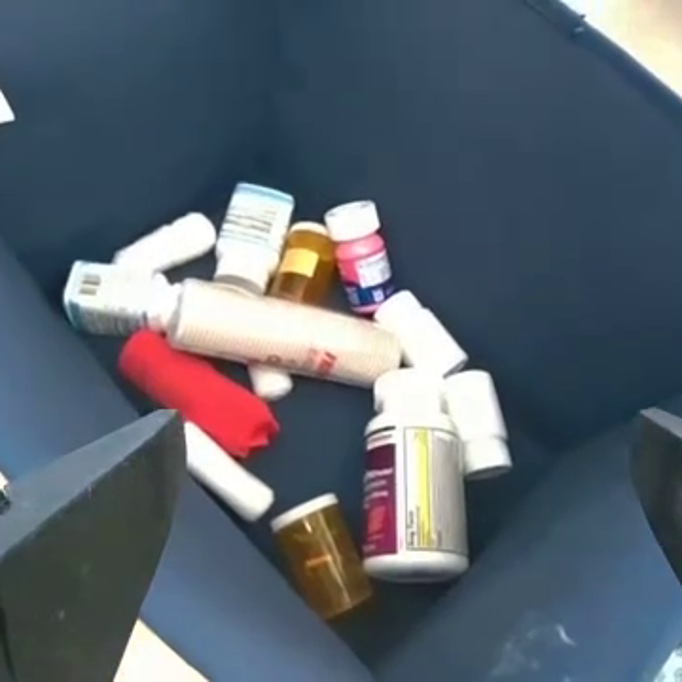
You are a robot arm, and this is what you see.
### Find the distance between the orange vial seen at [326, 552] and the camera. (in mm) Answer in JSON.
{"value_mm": 383}

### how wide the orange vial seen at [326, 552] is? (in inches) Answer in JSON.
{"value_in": 1.8}

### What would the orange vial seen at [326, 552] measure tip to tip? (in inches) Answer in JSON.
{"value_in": 2.8}

